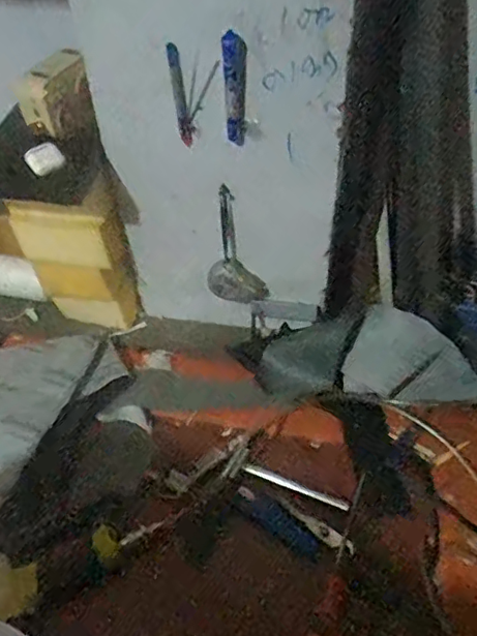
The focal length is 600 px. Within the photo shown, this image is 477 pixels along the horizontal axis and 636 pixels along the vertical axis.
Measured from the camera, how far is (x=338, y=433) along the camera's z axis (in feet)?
2.93

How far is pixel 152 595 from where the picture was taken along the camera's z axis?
29.45 inches

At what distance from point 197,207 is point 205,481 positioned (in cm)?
39.2

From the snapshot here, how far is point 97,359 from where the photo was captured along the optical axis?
0.94 metres

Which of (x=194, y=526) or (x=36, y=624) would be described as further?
(x=194, y=526)

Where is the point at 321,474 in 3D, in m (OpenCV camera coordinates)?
(0.117, 0.222, 0.846)

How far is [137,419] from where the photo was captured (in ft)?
2.96

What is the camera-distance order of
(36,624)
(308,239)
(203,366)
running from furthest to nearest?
(203,366) > (308,239) > (36,624)

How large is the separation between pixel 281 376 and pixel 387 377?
16.4 centimetres

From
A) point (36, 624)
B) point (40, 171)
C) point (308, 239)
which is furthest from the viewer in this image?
point (308, 239)

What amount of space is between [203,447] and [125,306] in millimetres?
276

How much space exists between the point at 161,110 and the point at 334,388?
0.47 m

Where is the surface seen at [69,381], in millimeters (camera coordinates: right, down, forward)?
(-259, 97, 929)

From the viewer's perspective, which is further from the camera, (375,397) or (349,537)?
(375,397)

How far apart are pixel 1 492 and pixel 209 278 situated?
422mm

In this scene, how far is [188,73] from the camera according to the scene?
2.337 ft

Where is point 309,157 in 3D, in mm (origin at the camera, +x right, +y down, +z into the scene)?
(92, -207, 777)

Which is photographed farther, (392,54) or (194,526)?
(194,526)

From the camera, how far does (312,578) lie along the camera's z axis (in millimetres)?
761

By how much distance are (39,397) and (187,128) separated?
45.9cm

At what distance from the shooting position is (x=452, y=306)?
101.1 centimetres

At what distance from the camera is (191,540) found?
0.79m

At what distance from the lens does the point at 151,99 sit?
754 mm
